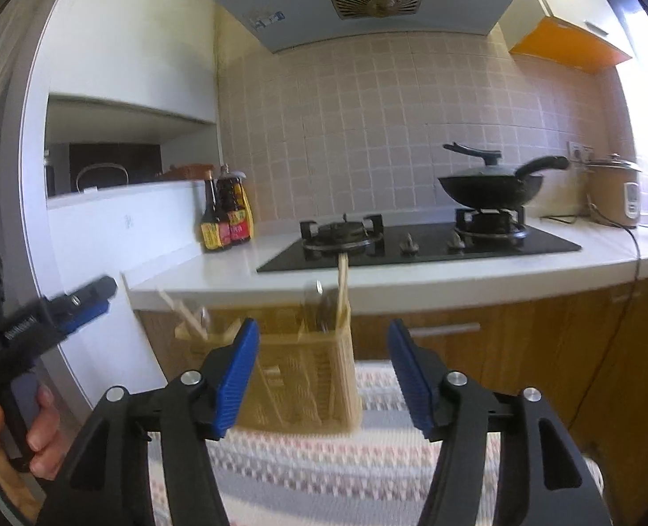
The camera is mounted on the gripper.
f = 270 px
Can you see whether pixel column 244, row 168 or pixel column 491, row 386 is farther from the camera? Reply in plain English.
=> Between pixel column 244, row 168 and pixel column 491, row 386, the one lying at greater depth is pixel column 244, row 168.
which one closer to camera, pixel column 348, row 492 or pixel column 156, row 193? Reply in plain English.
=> Of pixel column 348, row 492 and pixel column 156, row 193, the camera is closer to pixel column 348, row 492.
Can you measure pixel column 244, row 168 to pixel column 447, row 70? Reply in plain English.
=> A straight line from pixel column 244, row 168 to pixel column 447, row 70 would be 890mm long.
